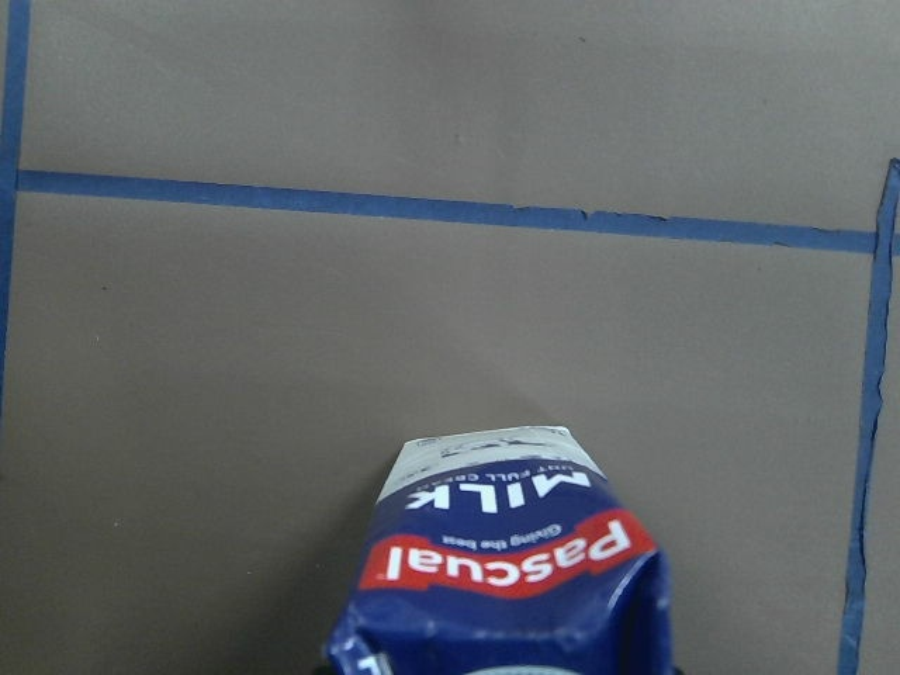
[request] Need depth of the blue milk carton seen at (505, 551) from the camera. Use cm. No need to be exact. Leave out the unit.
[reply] 14
